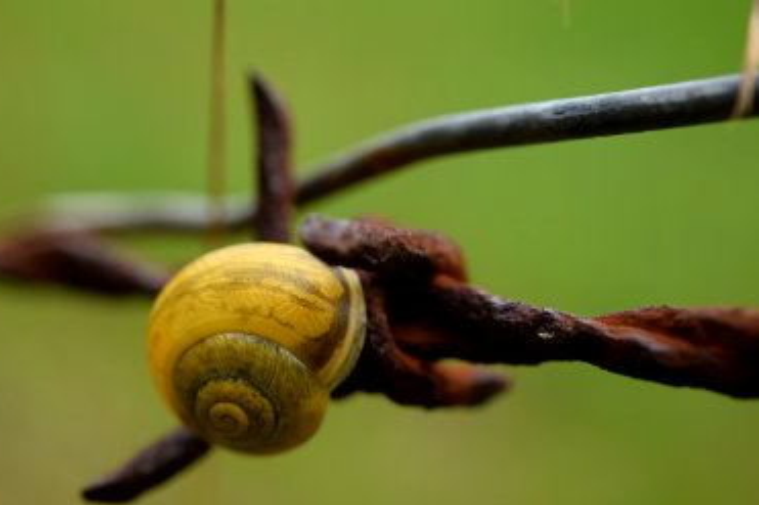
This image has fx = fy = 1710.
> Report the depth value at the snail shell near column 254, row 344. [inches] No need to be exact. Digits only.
6
